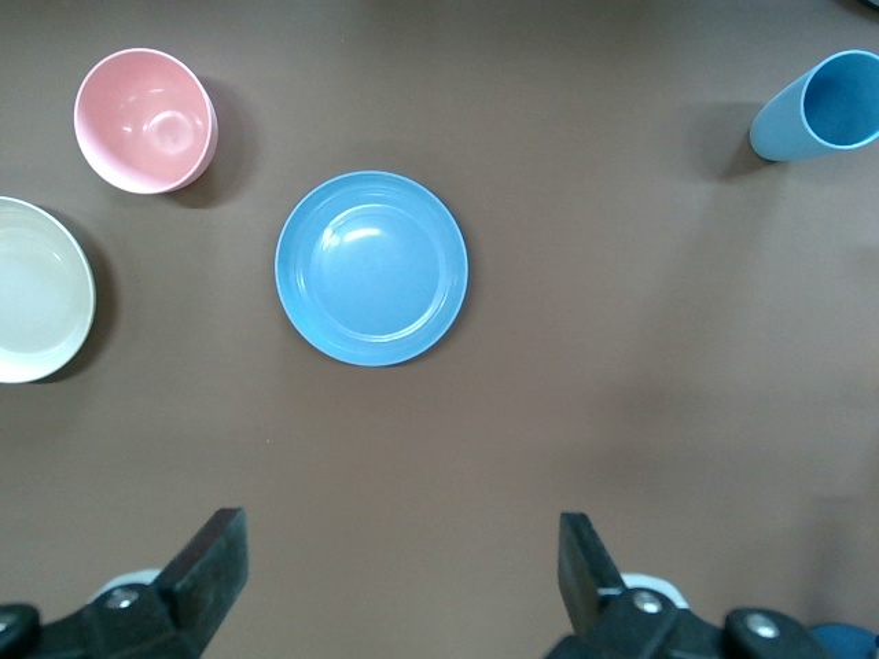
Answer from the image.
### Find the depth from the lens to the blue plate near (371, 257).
Its depth is about 56.6 cm.

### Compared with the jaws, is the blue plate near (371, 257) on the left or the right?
Going by the photo, left.

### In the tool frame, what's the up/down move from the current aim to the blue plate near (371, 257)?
Nudge it 9.1 cm up.

